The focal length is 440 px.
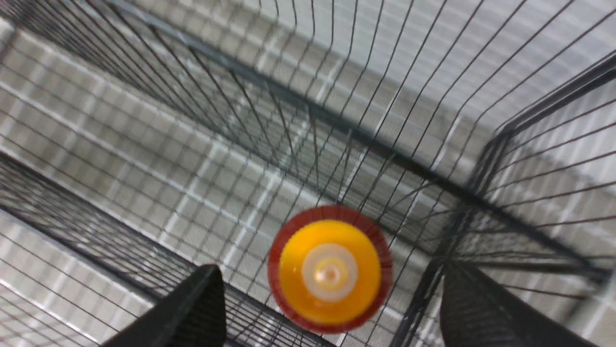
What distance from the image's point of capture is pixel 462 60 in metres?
0.242

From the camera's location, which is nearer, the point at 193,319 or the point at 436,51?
the point at 193,319

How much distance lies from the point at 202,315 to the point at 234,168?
8.21 inches

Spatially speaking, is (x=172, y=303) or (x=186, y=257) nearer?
(x=172, y=303)

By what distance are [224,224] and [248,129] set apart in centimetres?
6.8

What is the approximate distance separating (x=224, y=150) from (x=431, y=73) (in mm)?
146

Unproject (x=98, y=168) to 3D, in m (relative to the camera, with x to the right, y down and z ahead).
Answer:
(-0.155, -0.009, 0.311)

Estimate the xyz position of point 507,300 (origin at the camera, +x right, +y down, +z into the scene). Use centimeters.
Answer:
(4.0, 2.5, 9.1)

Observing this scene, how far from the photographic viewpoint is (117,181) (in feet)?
1.012

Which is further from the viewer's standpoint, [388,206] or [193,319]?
[388,206]

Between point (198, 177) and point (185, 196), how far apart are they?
16 mm

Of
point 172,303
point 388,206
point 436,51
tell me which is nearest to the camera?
point 172,303

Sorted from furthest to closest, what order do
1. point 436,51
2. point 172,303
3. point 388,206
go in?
point 388,206
point 436,51
point 172,303

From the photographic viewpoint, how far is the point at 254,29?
1.008 ft

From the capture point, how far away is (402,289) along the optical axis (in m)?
0.286

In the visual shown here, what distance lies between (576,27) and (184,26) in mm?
247

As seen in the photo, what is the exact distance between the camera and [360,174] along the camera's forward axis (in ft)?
0.971

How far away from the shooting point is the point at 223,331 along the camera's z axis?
11.6cm

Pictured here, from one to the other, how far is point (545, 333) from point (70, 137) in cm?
32.7

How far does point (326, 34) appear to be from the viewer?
0.293 meters

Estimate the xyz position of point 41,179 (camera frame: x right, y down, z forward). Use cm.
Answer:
(-19.7, -0.1, 31.2)

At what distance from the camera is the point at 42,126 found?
317 mm

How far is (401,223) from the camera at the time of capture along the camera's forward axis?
29.1 cm
